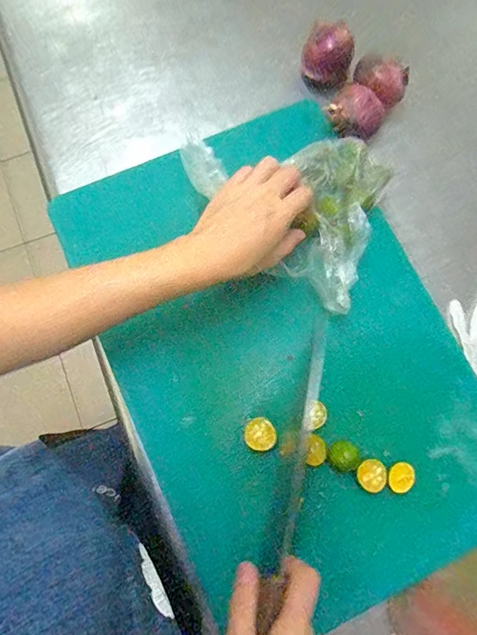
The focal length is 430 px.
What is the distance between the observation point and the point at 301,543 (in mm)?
350

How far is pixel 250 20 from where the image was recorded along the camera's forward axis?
0.507 meters

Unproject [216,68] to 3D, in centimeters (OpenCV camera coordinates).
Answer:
(-2.4, -28.1, 48.4)

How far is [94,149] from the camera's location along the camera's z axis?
46.0cm

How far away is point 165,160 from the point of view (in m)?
0.428

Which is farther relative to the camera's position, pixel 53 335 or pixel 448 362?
pixel 448 362

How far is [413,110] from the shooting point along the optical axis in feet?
1.584

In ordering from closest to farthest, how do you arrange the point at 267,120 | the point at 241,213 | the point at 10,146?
1. the point at 241,213
2. the point at 267,120
3. the point at 10,146

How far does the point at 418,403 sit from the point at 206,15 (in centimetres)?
48.9

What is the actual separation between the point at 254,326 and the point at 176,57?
323 millimetres

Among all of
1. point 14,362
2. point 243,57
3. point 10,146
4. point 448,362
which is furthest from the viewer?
point 10,146

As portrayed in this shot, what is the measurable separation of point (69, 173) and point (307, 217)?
0.256 metres

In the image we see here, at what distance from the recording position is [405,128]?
18.80 inches

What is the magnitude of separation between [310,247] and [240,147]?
13.5 cm

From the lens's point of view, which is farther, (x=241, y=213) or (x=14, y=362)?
(x=241, y=213)

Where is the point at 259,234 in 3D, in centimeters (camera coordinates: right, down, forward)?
(1.5, -6.2, 32.2)

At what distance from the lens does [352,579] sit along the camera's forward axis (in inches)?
13.74

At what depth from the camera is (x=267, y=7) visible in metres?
0.514

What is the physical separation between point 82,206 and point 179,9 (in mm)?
273

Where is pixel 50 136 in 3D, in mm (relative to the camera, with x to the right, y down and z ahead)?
(-203, -196, 464)

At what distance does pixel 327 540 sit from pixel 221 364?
0.171 meters

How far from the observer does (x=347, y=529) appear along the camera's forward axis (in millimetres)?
356

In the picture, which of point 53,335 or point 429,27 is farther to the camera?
point 429,27
